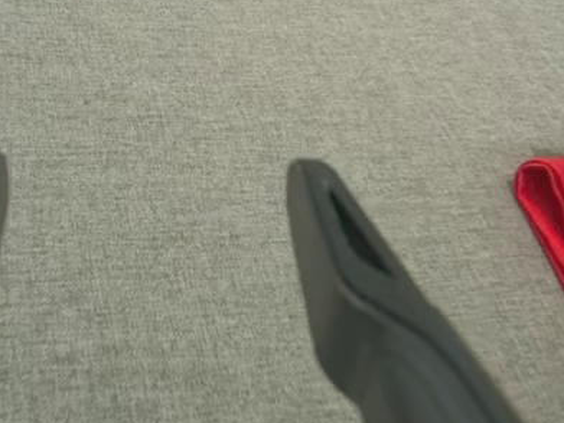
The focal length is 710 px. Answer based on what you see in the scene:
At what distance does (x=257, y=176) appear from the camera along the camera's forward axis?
0.21 meters

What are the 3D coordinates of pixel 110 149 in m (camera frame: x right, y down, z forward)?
(-0.049, -0.018, 0.198)

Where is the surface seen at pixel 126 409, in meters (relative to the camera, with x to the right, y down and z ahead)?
(-0.035, 0.045, 0.159)

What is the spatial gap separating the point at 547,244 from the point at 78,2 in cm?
16.9

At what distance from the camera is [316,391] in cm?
18.0

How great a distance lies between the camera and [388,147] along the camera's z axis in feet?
0.78

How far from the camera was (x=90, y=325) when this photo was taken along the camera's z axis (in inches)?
6.53

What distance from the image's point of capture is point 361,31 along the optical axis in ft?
0.90

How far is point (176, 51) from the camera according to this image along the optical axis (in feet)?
0.76

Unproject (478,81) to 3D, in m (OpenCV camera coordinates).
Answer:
(0.071, -0.049, 0.278)

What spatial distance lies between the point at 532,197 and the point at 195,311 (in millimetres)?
124

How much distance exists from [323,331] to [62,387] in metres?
0.09

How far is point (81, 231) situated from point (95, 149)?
1.14 inches

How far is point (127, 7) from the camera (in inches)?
9.34

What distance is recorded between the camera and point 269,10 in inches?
10.35

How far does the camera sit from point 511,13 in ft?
1.05

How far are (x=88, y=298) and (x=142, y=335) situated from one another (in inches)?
0.62
